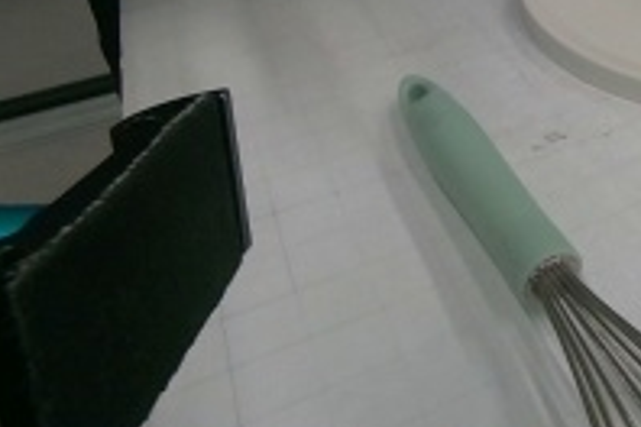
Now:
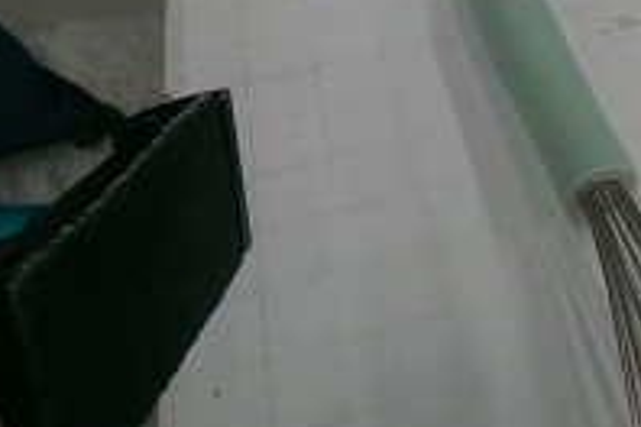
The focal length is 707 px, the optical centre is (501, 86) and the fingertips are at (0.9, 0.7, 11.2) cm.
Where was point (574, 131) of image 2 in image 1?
[518, 227]
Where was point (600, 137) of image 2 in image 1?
[542, 228]
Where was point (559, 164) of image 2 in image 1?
[509, 260]
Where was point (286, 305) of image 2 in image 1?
out of view
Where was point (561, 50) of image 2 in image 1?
[498, 162]
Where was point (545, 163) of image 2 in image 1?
[497, 265]
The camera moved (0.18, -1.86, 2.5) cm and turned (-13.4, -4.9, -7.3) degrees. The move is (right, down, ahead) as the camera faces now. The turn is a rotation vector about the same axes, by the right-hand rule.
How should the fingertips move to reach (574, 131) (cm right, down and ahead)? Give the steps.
In image 1: (518, 227)
Lens distortion: small
Without the rotation = (518, 227) rotated by (13.4, 4.9, 7.3) degrees = (571, 65)
Shift in y = 65 - 131 = -66 px
Pixels from centre = 65 - 86 = -21 px
Depth = (focal length · move down - pixels from centre · move ahead) / shift = (707 · (-1.86) - (-21) · 2.5) / (-66) = (-1315.02 - (-52.5)) / (-66) = -1262.52 / (-66) = 19.1 cm
Right of the camera = (x - centre x) · depth / focal length = (574 - 501) · 19.1 / 707 = 2.0 cm
Down from the camera = (y - centre y) · depth / focal length = (131 - 86) · 19.1 / 707 = 1.2 cm
From the fingertips = (right, down, depth) - fingertips = (2.0, 1.2, 19.1) - (0.9, 0.7, 11.2) = (1.1, 0.5, 7.9) cm
Between the fingers? no
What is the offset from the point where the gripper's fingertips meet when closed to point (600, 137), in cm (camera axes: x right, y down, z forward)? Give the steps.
In image 1: (542, 228)
Lens distortion: small
Without the rotation = (542, 228) rotated by (13.4, 4.9, 7.3) degrees = (594, 69)
Shift in y = 69 - 137 = -68 px
Pixels from centre = 69 - 86 = -17 px
Depth = (focal length · move down - pixels from centre · move ahead) / shift = (707 · (-1.86) - (-17) · 2.5) / (-68) = (-1315.02 - (-42.5)) / (-68) = -1272.52 / (-68) = 18.7 cm
Right of the camera = (x - centre x) · depth / focal length = (600 - 501) · 18.7 / 707 = 2.6 cm
Down from the camera = (y - centre y) · depth / focal length = (137 - 86) · 18.7 / 707 = 1.3 cm
From the fingertips = (right, down, depth) - fingertips = (2.6, 1.3, 18.7) - (0.9, 0.7, 11.2) = (1.7, 0.6, 7.5) cm
Between the fingers? no
